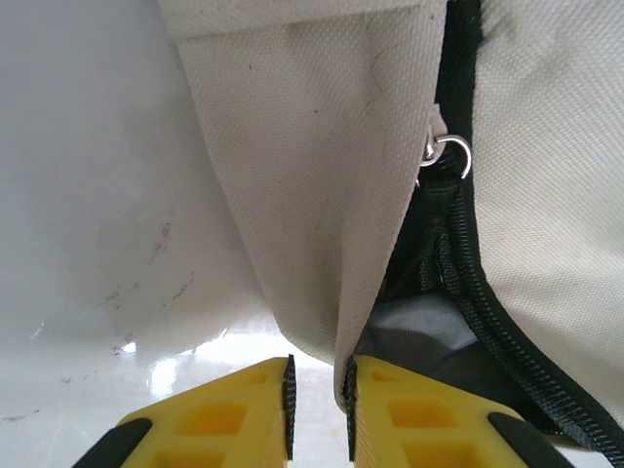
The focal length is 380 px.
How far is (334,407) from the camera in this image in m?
0.128

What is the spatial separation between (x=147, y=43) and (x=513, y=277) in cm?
10.9

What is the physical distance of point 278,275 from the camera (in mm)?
100

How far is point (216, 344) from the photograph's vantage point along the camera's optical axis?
11.0 cm

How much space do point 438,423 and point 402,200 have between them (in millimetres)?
42

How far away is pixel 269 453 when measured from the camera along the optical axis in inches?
2.49

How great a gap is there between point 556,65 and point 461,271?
1.97 inches

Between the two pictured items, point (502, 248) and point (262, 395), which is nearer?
point (262, 395)

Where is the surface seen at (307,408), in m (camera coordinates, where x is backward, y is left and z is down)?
(-0.124, 0.002, 0.057)

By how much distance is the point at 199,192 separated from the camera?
10.0 cm

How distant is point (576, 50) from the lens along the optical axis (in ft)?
0.257

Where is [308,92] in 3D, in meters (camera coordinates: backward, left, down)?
(-0.083, 0.001, -0.030)

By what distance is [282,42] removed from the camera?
0.079m

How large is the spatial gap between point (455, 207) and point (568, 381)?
0.051 m

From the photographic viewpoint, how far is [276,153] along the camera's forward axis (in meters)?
0.089

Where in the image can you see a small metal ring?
(450, 154)

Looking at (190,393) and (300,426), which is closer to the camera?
(190,393)

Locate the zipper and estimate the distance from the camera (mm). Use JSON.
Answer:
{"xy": [466, 292], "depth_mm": 98}
